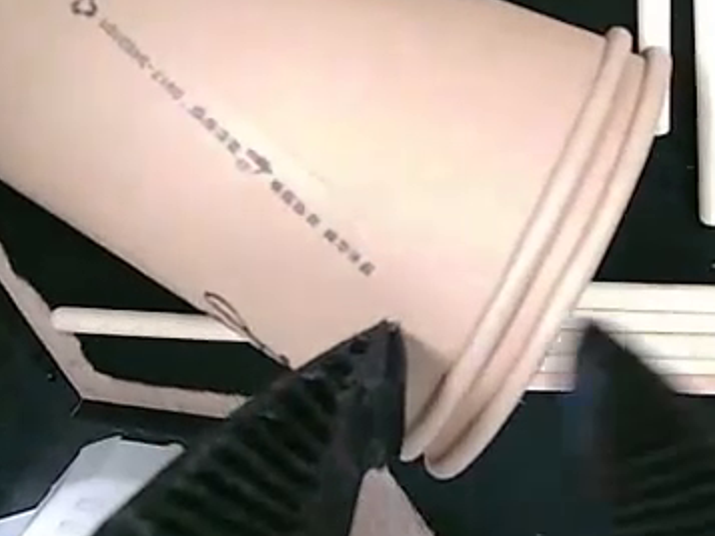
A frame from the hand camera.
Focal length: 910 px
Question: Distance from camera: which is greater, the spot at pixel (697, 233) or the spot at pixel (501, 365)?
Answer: The spot at pixel (697, 233)

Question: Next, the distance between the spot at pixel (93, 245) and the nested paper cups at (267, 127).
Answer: 8.0 cm

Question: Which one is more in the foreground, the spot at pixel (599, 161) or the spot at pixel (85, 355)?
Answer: The spot at pixel (599, 161)

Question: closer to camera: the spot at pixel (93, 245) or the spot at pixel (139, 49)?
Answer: The spot at pixel (139, 49)

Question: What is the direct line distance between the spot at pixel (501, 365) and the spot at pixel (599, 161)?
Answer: 3.3 cm

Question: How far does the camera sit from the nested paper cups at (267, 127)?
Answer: 13.3 cm

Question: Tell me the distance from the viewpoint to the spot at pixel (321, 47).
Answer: 13.3 cm

